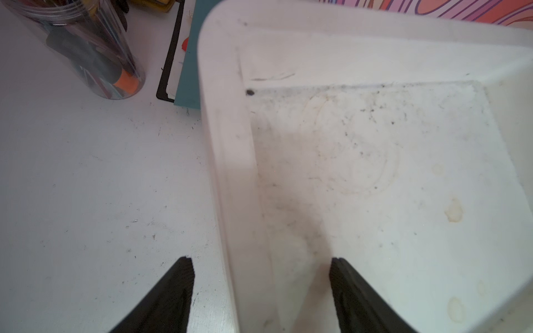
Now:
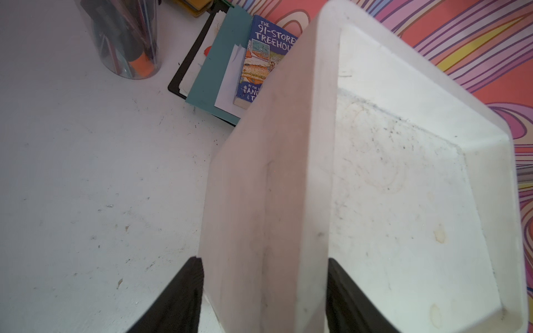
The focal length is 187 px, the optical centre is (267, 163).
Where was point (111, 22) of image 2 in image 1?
[80, 51]
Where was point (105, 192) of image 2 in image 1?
[127, 210]
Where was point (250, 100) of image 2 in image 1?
hidden
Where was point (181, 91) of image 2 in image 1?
[169, 96]
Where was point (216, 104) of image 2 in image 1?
hidden
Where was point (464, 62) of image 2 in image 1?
out of view
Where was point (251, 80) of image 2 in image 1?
hidden
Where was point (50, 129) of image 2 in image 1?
[67, 166]
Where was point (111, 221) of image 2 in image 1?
[139, 233]
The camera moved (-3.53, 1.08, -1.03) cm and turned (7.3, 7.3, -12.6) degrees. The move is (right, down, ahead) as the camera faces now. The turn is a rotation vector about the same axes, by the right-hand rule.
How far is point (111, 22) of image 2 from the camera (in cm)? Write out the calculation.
Same point in image 1: (80, 51)
Lens distortion: small, but non-square pixels can throw off triangulation
Depth by eye ≈ 22.1 cm
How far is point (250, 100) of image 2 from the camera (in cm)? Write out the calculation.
Same point in image 1: hidden, so can't triangulate
Depth by eye ≈ 33.0 cm
